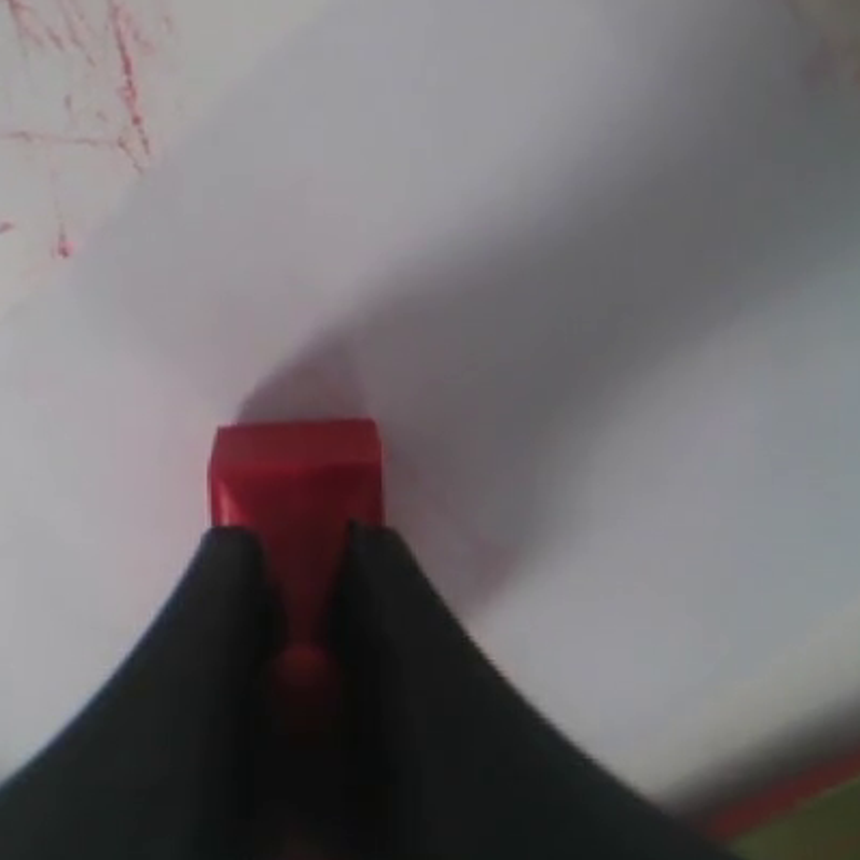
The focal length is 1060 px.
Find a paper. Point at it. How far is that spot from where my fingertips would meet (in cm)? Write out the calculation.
Where the fingertips would meet: pixel (300, 605), depth ≈ 12.0 cm
Paper: pixel (544, 214), depth ≈ 13.8 cm
Forward = object depth - fingertip depth = 13.8 - 12.0 = 1.8 cm
Right of the fingertips ≈ 3.2 cm
Down from the fingertips ≈ -4.6 cm
Straight-line distance = √(forward² + right² + down²) = √(1.8² + 3.2² + (-4.6)²) = 5.9 cm
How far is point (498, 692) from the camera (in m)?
0.083
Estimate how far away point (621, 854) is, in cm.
6.1
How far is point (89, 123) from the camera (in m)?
0.137
